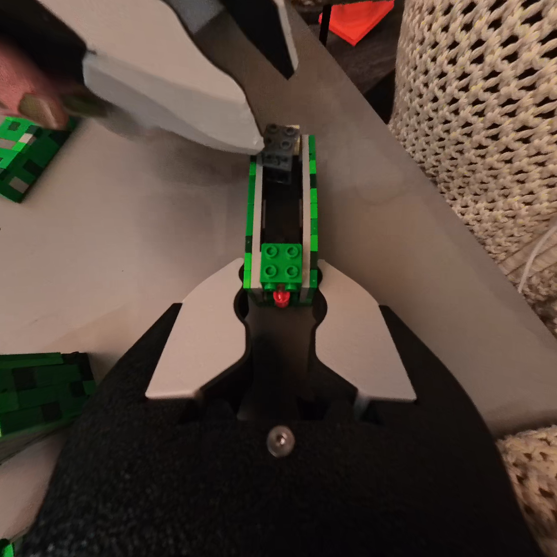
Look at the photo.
does point column 76, row 333 sit closer to the lens than point column 447, row 52 does
A: No
B: Yes
=> A: No
Assess if point column 73, row 243 is at a larger distance from the camera than point column 502, row 60.
A: Yes
B: No
=> A: Yes
Estimate how far from the lens point column 42, row 410 is.
A: 0.212 meters
B: 0.100 meters
=> B: 0.100 meters
For this image, determine the depth of point column 489, row 315.
A: 0.138 meters
B: 0.079 meters
C: 0.244 meters
=> A: 0.138 meters
Estimate how far from the lens point column 308, row 219 is.
A: 0.105 meters
B: 0.052 meters
C: 0.026 meters
=> A: 0.105 meters
Straight-line distance, point column 308, row 219 to point column 42, row 410?
A: 0.242 meters
B: 0.083 meters
C: 0.142 meters
=> C: 0.142 meters
